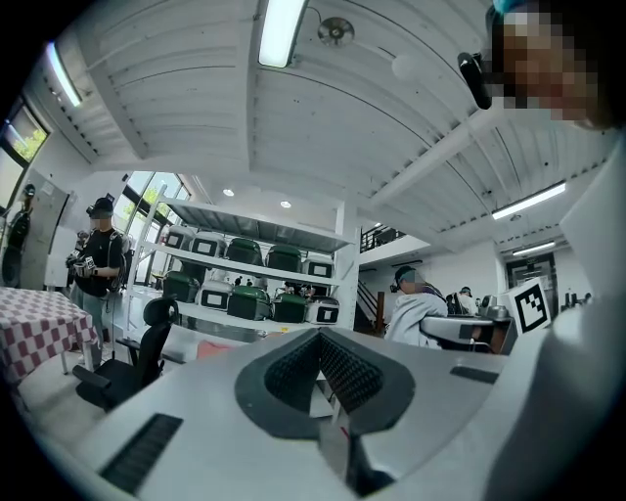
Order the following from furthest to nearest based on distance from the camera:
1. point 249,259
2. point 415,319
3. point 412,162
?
point 412,162, point 249,259, point 415,319

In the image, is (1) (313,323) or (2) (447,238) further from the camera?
(2) (447,238)

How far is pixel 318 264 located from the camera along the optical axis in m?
1.416

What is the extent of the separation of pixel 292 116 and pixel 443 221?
302.6cm

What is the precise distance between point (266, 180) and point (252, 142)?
51.7 cm

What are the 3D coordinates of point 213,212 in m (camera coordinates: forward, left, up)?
(1.157, 0.917, 0.363)

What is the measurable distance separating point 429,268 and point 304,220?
14.114 ft

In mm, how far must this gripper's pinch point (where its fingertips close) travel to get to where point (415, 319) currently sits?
159

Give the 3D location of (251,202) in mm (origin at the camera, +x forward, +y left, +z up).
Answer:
(5269, 2447, 1964)

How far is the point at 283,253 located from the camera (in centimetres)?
125.4

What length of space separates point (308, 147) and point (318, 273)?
143.9 cm

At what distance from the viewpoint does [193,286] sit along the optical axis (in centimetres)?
106.9

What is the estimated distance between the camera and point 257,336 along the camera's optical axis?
2593 millimetres

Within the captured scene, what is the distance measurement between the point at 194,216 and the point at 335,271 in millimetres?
1672

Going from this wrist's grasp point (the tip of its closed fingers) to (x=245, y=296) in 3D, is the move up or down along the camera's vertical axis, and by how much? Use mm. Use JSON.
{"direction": "down", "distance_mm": 293}

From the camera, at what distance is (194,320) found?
66.39 inches

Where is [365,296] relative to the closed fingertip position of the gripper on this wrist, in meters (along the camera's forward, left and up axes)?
(4.929, -1.786, -1.498)

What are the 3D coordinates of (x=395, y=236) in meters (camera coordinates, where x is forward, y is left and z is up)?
(4.234, -2.488, 0.515)

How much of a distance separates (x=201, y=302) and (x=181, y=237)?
2.021ft

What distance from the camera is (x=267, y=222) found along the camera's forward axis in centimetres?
118.6

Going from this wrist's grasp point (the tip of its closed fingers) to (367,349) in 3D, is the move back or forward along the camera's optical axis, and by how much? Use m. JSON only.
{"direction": "back", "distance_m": 0.031}

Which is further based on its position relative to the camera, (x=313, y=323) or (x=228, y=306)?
(x=313, y=323)

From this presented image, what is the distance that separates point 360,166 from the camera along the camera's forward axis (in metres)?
1.666

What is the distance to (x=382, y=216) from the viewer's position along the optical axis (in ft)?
7.400

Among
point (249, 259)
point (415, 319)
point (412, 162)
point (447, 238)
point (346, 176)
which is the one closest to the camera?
point (415, 319)

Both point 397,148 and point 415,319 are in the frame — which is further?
point 397,148

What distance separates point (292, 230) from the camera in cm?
135.8
